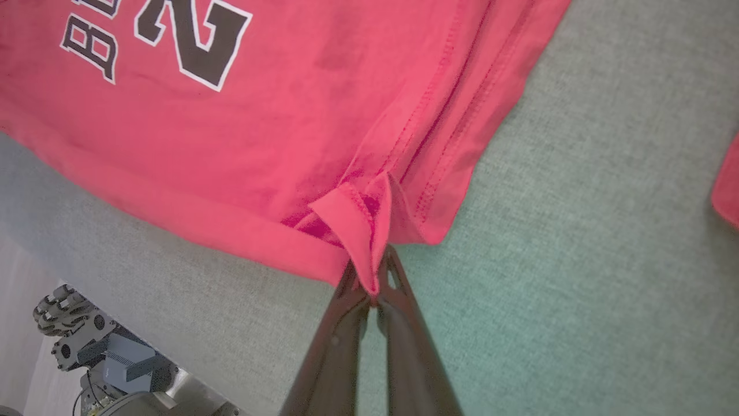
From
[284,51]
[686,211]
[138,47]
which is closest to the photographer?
[686,211]

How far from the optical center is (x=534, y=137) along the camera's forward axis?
11.9 cm

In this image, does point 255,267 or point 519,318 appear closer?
point 519,318

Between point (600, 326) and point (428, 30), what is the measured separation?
0.15 m

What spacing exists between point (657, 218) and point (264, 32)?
19.6cm

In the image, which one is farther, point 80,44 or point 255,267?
point 80,44

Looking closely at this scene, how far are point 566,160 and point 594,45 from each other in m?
0.05

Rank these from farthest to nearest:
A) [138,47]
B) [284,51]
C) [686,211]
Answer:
[138,47] → [284,51] → [686,211]

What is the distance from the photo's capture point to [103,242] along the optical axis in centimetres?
18.5

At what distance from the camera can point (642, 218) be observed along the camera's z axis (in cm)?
11.1

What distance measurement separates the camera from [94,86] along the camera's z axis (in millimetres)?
172

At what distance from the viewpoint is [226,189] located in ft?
0.49

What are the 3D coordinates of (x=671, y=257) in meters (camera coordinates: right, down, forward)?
(0.121, 0.011, 0.109)

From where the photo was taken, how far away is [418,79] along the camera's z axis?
0.12 m

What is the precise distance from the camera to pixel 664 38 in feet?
0.36

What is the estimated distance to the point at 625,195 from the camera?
112mm

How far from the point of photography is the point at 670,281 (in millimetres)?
110

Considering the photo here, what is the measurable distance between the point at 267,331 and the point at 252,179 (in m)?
0.08

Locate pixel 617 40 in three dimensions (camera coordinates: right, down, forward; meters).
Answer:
(0.103, -0.079, 0.112)

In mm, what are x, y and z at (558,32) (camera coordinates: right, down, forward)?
(79, -84, 116)

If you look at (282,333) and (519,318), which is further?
(282,333)

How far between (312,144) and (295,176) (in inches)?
0.67

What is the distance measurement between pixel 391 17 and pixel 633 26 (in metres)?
0.10
